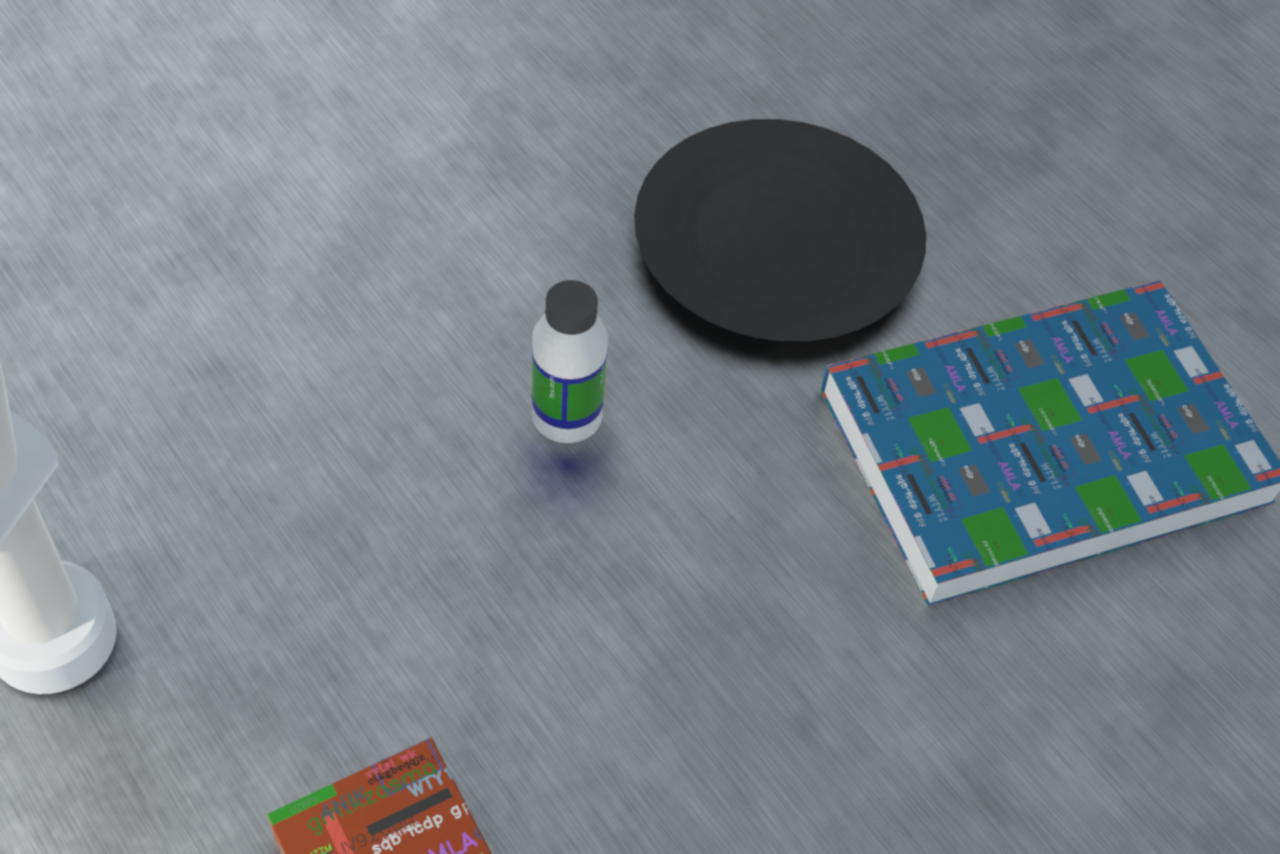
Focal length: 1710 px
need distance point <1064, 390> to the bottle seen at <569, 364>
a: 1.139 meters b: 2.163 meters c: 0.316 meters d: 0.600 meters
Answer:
c
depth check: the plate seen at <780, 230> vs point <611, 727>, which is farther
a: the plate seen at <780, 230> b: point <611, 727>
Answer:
a
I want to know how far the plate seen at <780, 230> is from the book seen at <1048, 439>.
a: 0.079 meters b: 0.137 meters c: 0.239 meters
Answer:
c
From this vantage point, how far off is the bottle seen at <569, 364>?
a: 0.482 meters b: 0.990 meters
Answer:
b
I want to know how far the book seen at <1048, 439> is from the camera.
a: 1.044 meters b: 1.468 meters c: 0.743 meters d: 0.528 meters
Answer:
a
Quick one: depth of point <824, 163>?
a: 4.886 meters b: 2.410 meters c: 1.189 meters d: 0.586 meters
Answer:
c
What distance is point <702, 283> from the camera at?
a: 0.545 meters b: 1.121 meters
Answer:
b
